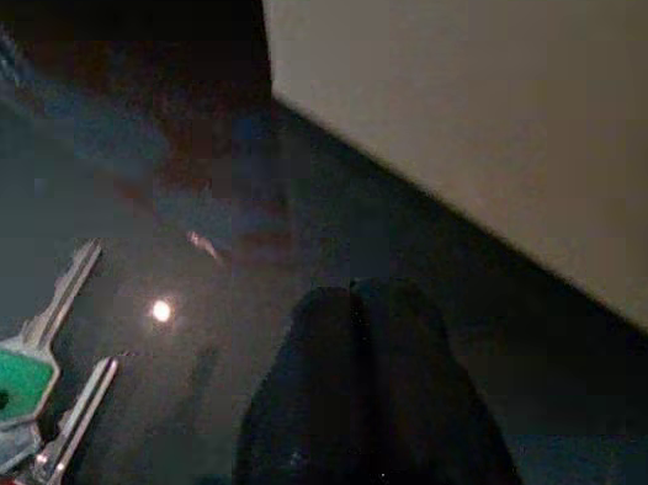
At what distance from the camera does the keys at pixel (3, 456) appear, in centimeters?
12.5 cm
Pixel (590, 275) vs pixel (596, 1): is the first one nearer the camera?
No
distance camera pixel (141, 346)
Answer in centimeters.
13.9 cm
